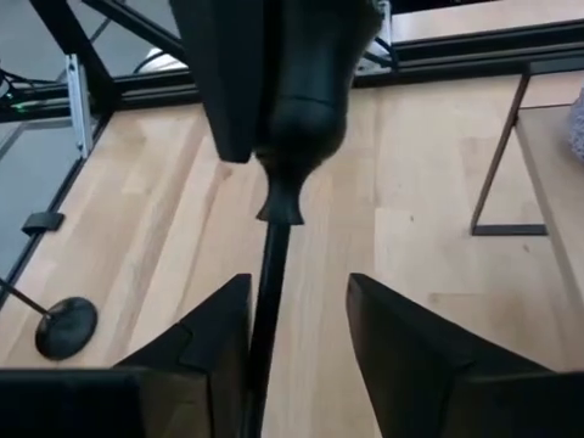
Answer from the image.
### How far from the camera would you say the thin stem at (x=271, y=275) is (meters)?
0.090 meters.

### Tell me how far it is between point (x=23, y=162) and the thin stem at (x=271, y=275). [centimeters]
70.0 centimeters.

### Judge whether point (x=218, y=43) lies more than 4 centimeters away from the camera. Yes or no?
Yes.

